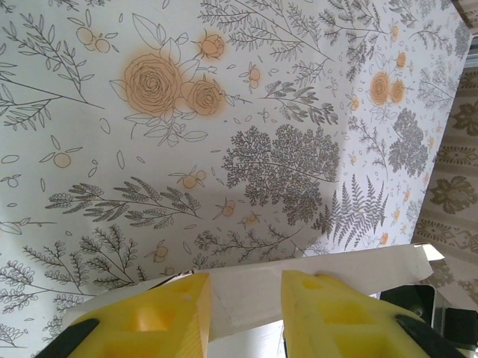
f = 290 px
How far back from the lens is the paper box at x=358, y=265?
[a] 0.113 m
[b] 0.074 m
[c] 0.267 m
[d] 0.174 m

[d]

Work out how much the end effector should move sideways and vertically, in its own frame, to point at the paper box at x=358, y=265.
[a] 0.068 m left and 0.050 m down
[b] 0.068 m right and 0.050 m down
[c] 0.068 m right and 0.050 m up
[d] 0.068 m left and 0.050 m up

[b]

